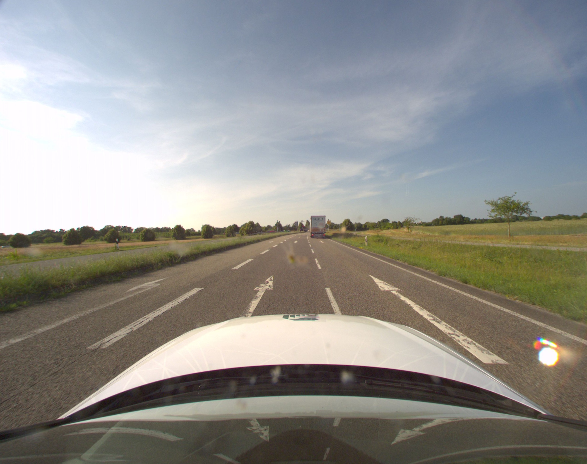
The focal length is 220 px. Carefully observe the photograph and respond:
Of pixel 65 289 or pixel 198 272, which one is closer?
pixel 65 289

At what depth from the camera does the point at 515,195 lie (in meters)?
22.9

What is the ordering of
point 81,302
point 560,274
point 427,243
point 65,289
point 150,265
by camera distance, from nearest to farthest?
point 81,302, point 65,289, point 560,274, point 150,265, point 427,243

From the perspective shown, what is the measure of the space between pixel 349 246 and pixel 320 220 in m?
19.3

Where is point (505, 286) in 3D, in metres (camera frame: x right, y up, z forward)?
(4.76, -1.26, 5.03)

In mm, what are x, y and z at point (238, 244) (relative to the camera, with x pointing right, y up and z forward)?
(-5925, -1343, 22013)

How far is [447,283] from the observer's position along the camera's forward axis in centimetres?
610

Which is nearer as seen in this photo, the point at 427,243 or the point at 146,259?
the point at 146,259

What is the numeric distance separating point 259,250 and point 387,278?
39.8 ft

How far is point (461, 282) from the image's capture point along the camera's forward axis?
620 cm

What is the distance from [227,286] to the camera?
19.8 ft

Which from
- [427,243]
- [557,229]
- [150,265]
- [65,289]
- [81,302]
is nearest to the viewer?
[81,302]

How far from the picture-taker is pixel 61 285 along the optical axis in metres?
5.85

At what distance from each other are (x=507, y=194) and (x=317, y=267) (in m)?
26.2

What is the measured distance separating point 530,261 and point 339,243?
49.0 feet

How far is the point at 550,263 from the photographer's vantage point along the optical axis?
8527 millimetres

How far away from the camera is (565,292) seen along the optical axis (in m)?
4.86

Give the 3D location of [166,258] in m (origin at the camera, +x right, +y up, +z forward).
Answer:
(-6.26, -1.31, 10.47)

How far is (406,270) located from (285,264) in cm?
482

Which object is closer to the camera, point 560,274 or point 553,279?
point 553,279

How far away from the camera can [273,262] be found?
10.4 m

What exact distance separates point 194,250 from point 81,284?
780cm

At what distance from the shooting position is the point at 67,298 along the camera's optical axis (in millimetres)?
5210
